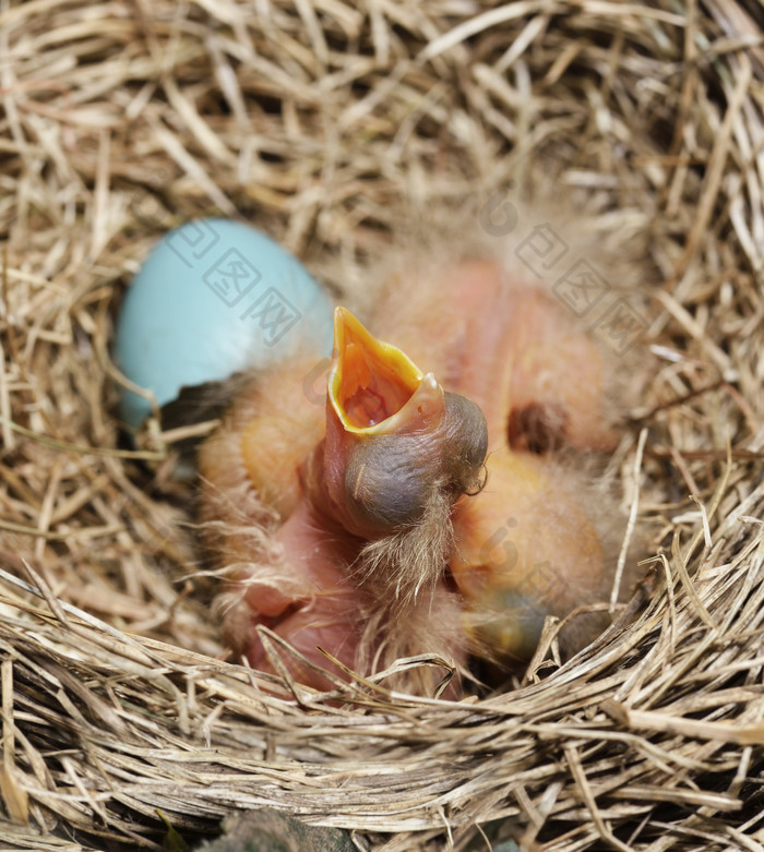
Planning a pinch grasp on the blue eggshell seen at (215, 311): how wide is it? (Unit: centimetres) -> 2.1 cm
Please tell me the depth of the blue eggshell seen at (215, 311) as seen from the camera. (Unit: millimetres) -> 120 mm
